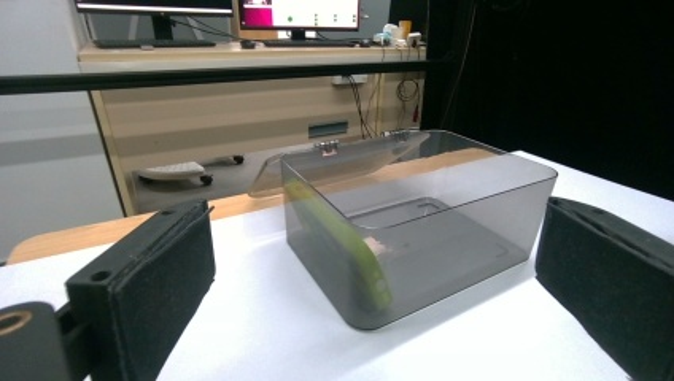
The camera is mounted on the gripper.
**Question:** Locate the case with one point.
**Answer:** (342, 238)

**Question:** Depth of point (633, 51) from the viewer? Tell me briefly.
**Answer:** Looks like 1.116 meters.

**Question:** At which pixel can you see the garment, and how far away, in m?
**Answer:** The camera can't see the garment from here.

